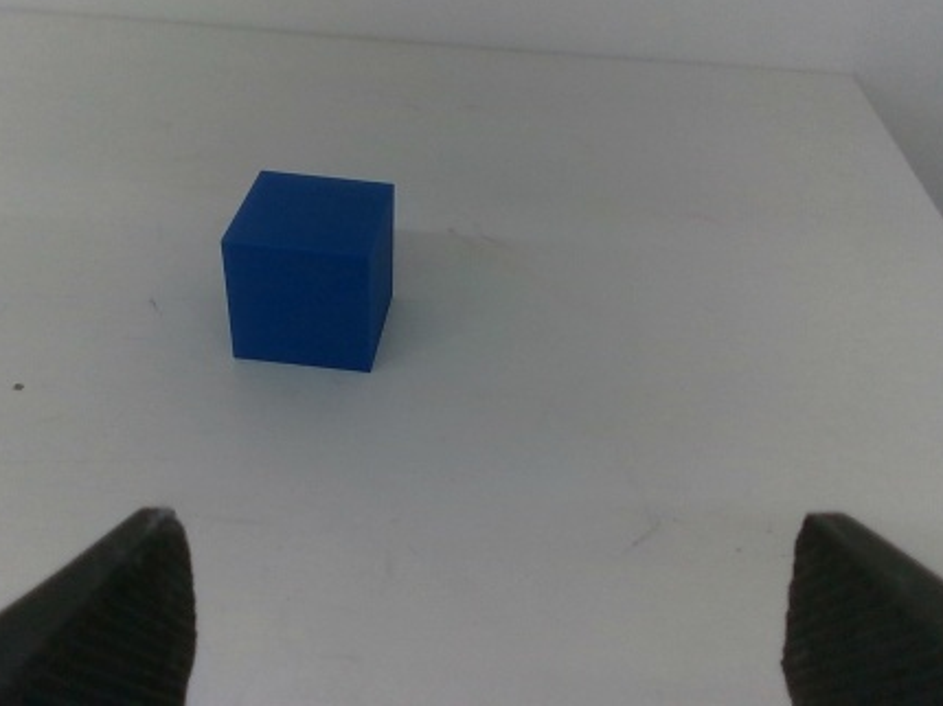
**My fingers vs the blue cube seen at x=310, y=266: how far apart, left to right in centimeters? A rough figure will do. Don't use digits.**
five centimetres left

**After going 40 centimetres forward, am I still short of the blue cube seen at x=310, y=266?**
nope

